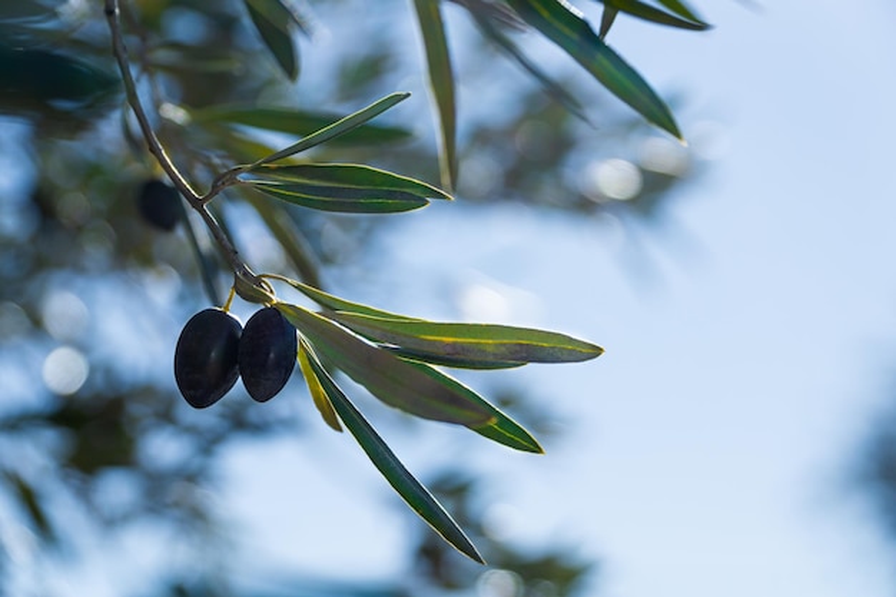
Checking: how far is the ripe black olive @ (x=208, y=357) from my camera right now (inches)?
17.2in
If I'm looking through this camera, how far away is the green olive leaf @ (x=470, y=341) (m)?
0.437m
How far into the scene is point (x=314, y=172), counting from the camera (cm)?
46.8cm
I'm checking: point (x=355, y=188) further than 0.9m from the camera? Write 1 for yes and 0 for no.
0
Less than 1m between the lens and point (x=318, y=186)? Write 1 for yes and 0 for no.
1
